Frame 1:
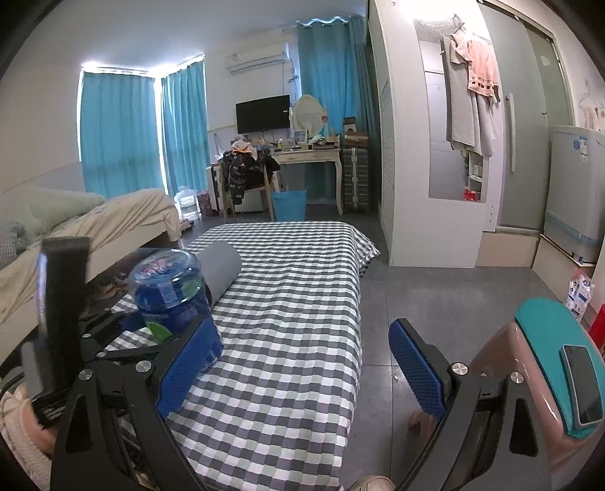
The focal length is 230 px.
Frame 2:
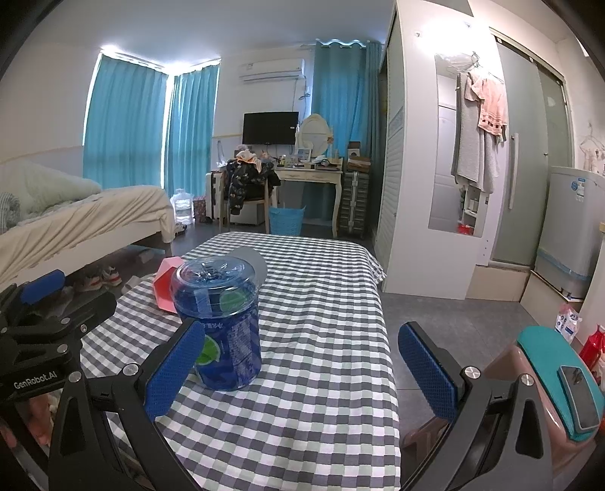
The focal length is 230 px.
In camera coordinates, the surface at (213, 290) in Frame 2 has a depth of 0.5 feet.
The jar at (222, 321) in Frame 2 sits 0.5 feet from the camera.
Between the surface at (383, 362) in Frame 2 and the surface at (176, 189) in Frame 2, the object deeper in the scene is the surface at (176, 189) in Frame 2.
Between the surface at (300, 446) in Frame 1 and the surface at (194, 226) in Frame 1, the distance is 9.0 feet.
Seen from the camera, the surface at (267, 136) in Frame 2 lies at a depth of 8.6 feet.
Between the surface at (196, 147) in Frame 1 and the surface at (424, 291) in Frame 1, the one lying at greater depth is the surface at (196, 147) in Frame 1.
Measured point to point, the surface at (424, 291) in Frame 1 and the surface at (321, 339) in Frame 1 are 3.5 feet apart.
